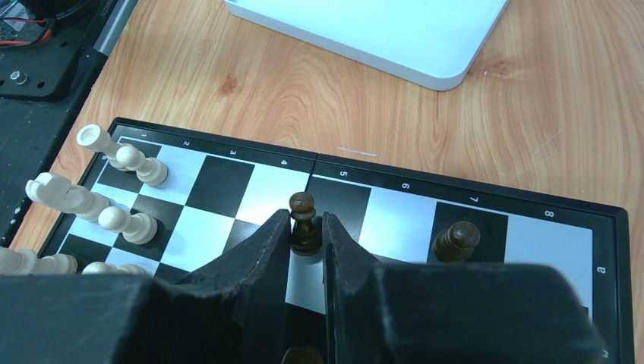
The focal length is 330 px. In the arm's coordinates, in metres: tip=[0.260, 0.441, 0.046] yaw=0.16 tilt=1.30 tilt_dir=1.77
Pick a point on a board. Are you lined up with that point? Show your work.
Board: pixel (235, 177)
Where the gripper would land, going straight down: (305, 219)
Error right in the image ~ -0.043 m
Error up in the image ~ 0.030 m
Image right, in the arm's axes = (cos(yaw), sin(yaw)) = (cos(0.16), sin(0.16)) = (0.987, 0.159)
Image up, in the arm's axes = (-sin(yaw), cos(yaw)) = (-0.159, 0.987)
Move = error right * image right + error up * image up = -0.043 * (0.987, 0.159) + 0.030 * (-0.159, 0.987) = (-0.047, 0.023) m
New position = tip + move = (0.260, 0.441) + (-0.047, 0.023) = (0.213, 0.464) m
Distance to move = sqrt((-0.047)**2 + 0.023**2) = 0.052 m
Lined up (within 0.02 m)? 0.052 >= 0.02, so no
